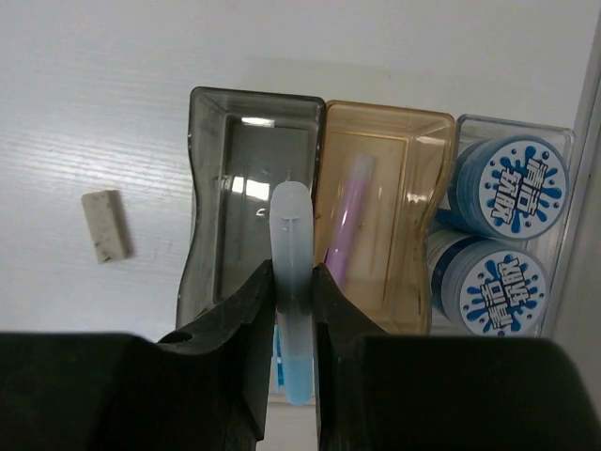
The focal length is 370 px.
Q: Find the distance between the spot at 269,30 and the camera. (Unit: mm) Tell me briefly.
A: The range from the camera to the spot at 269,30 is 271mm.
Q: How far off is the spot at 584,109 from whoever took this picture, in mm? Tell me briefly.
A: The z-distance from the camera to the spot at 584,109 is 291mm.
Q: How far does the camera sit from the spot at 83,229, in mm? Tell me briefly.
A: The camera is separated from the spot at 83,229 by 283mm.
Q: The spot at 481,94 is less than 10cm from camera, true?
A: No.
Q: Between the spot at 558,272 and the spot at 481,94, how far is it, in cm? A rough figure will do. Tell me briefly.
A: The actual distance between the spot at 481,94 and the spot at 558,272 is close to 19cm.
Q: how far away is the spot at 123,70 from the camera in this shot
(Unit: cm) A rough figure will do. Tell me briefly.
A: Looking through the camera, the spot at 123,70 is about 27cm away.
